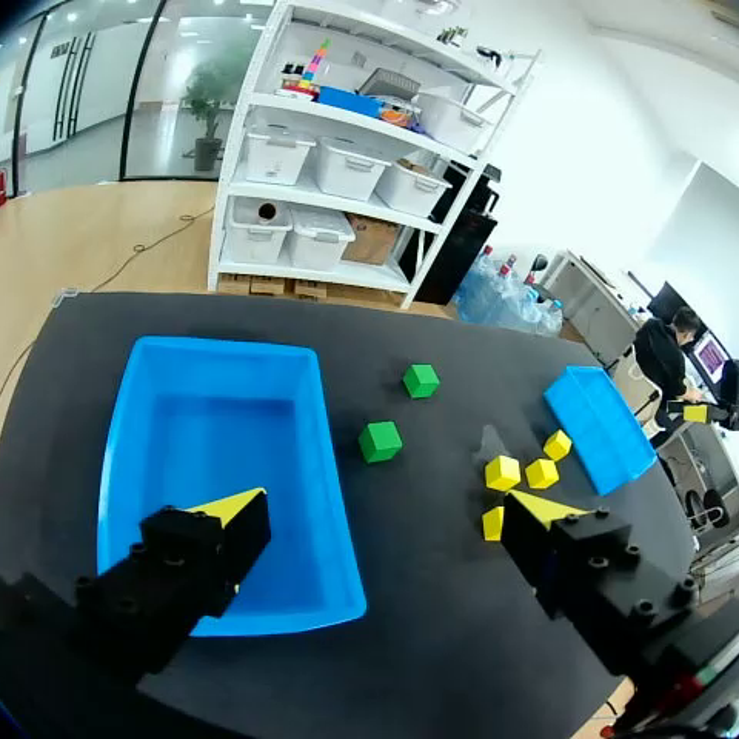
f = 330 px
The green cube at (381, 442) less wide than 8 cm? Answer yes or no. yes
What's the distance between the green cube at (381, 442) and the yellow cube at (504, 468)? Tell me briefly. It's about 15.1 cm.
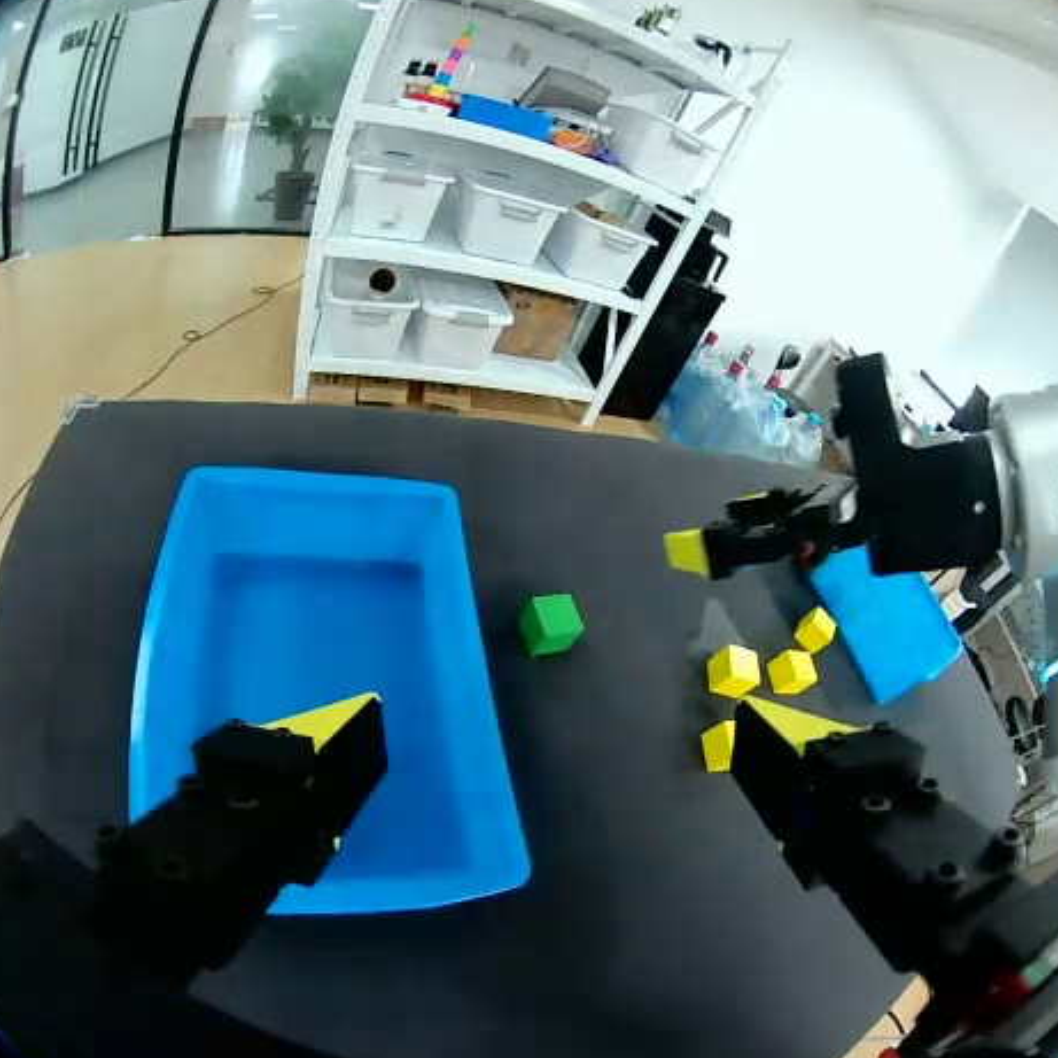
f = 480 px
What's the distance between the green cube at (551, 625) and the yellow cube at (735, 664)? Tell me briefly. It's about 15.1 cm.
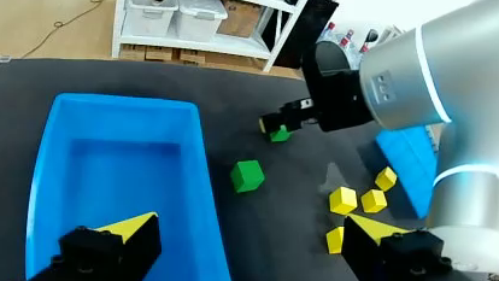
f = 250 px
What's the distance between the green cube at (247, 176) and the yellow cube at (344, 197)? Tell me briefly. It's about 15.0 cm.
